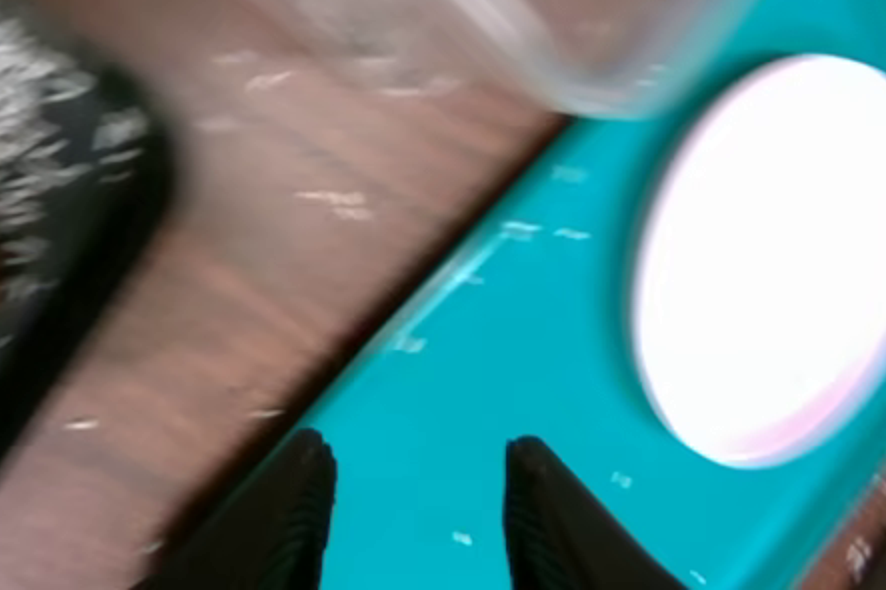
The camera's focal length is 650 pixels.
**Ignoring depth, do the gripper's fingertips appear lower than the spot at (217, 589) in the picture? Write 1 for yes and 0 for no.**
0

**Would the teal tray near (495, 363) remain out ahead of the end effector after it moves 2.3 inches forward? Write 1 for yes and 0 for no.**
1

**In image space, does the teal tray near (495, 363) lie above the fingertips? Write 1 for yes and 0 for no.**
1

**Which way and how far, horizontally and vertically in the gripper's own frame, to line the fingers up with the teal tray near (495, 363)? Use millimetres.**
Right: 29 millimetres, then down: 86 millimetres

